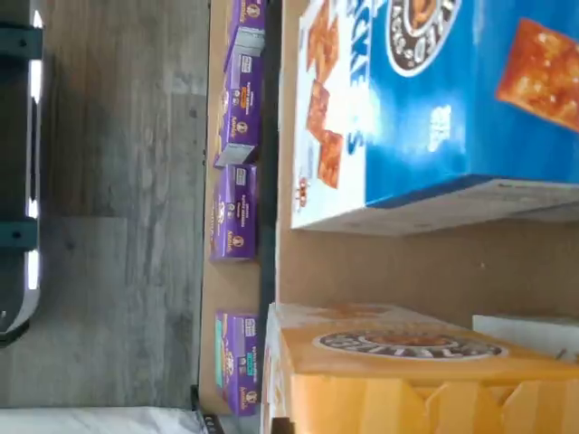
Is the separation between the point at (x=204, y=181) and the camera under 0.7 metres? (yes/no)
No

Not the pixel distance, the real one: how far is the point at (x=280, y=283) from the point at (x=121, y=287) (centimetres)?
73.8 centimetres

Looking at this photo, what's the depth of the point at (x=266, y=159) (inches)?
16.0 inches

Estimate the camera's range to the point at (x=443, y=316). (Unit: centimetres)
37.3 centimetres

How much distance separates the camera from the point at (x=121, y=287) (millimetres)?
1012 millimetres

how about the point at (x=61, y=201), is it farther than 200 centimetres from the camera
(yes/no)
No

